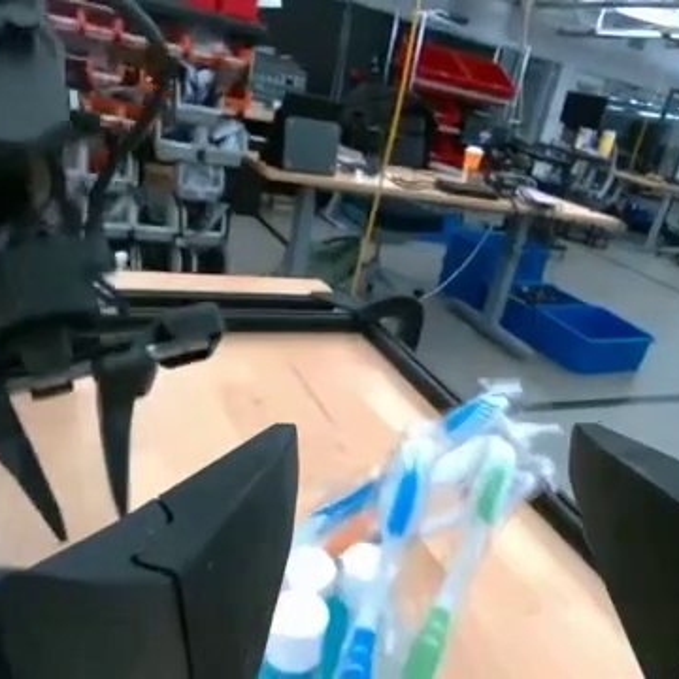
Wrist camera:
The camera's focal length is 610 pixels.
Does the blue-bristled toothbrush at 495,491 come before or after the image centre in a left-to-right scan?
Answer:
After
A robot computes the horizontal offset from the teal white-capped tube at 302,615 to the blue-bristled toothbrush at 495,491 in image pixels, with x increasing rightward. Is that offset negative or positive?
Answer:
Positive
